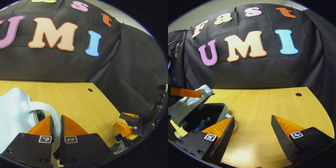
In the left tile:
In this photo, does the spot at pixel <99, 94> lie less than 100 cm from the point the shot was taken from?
yes

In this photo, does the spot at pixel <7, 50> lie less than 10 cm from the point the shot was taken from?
no

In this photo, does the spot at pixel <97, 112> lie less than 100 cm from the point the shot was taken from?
yes

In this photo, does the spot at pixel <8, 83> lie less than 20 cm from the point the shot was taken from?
no

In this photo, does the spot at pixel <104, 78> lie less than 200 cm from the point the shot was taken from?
yes

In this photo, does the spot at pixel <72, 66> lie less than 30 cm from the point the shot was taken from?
no

